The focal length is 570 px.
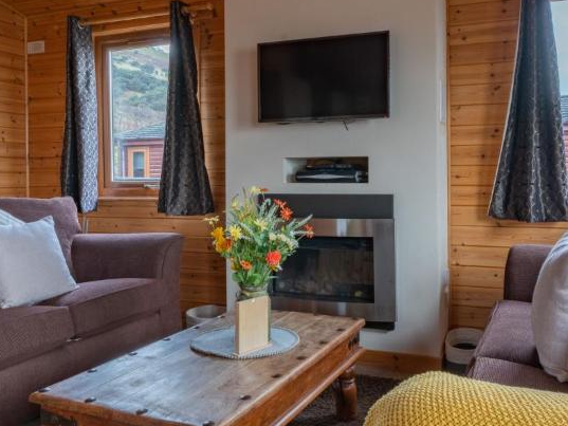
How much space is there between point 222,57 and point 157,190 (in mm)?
1125

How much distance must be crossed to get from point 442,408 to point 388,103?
2.53m

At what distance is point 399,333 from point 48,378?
1.74 m

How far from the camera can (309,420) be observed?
238cm

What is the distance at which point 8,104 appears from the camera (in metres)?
4.60

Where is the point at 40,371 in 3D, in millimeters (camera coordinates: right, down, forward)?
(-954, 619, 2353)

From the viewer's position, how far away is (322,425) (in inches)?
91.7

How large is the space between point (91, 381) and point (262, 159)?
77.2 inches

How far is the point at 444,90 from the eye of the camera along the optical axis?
10.7 feet

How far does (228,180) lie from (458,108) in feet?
4.81

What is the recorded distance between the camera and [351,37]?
3.07 m

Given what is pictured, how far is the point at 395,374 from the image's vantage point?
310 centimetres

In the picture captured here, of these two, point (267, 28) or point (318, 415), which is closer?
point (318, 415)

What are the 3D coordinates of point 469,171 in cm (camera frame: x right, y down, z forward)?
(111, -25, 334)

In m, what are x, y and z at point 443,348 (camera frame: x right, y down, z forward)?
(0.89, 0.74, 3.17)

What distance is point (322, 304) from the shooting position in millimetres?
3266

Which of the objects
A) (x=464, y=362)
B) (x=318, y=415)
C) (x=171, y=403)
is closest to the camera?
(x=171, y=403)

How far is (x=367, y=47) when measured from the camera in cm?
305

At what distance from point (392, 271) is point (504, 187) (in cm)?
78

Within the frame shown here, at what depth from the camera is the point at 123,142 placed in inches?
178

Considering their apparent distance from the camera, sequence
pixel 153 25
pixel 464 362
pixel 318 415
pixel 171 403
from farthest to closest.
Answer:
pixel 153 25 > pixel 464 362 > pixel 318 415 > pixel 171 403

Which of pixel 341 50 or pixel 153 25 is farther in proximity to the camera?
pixel 153 25

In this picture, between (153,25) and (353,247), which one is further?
(153,25)
